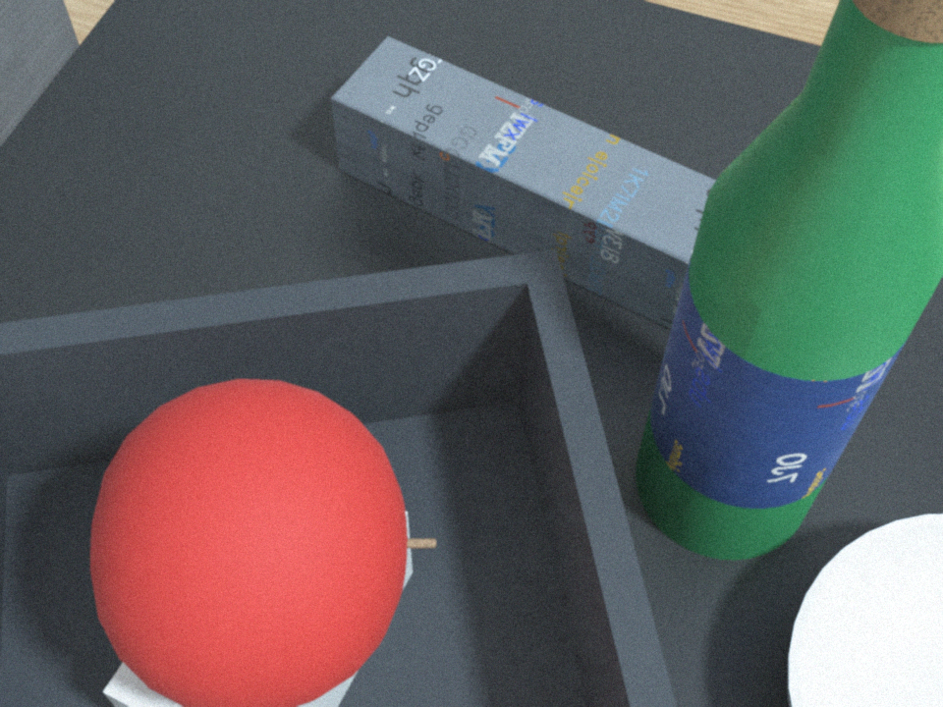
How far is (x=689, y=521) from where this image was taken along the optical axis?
388 mm

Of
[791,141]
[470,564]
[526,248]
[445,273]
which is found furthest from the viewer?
[526,248]

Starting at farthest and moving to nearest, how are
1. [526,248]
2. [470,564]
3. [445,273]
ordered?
[526,248], [470,564], [445,273]

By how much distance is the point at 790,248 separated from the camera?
0.277m

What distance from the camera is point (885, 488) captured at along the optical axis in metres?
0.416

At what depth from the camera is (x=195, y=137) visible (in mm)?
499

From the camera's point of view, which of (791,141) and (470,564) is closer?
(791,141)

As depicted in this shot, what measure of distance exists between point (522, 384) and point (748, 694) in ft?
0.405

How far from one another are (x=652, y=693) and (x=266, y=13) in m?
0.363

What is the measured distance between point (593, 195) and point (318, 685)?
0.213 metres

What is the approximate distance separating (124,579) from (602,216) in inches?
8.70

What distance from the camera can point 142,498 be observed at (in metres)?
0.272

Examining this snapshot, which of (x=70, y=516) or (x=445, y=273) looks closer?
(x=445, y=273)

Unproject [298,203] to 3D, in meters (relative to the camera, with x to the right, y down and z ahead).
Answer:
(-0.069, -0.060, 0.481)

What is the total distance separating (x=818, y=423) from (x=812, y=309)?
5.2 centimetres

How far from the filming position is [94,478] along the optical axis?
1.351 feet

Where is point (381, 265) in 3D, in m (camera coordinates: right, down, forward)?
(-0.035, -0.034, 0.465)

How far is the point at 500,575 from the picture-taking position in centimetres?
39.4

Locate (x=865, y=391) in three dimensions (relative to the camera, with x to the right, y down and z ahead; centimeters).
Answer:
(10.4, 1.0, 31.7)

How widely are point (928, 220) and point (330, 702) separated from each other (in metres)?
0.216

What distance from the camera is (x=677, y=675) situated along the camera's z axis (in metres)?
0.380

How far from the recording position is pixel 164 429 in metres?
0.281
